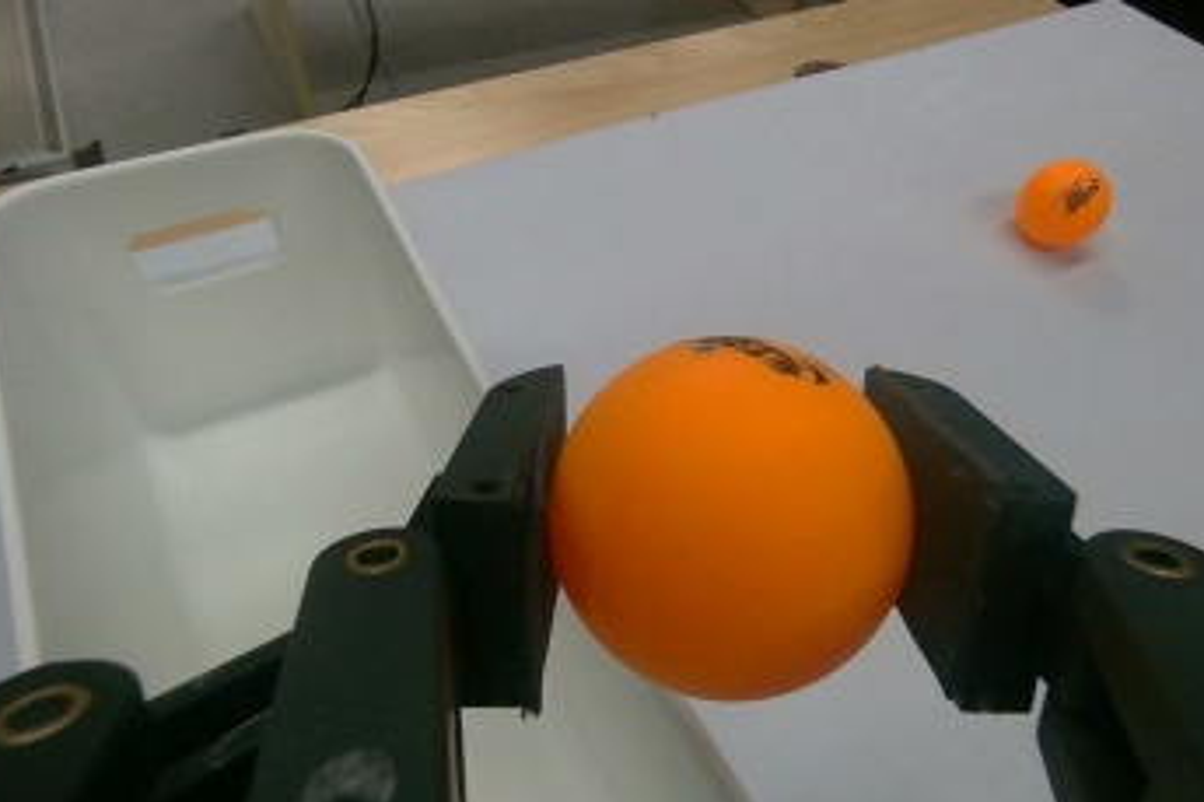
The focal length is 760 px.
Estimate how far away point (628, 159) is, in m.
0.392
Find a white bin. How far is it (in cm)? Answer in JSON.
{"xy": [232, 376], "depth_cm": 26.5}
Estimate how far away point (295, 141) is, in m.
0.225
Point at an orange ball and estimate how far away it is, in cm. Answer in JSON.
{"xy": [1065, 190], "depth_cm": 34.6}
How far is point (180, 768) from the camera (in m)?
0.063
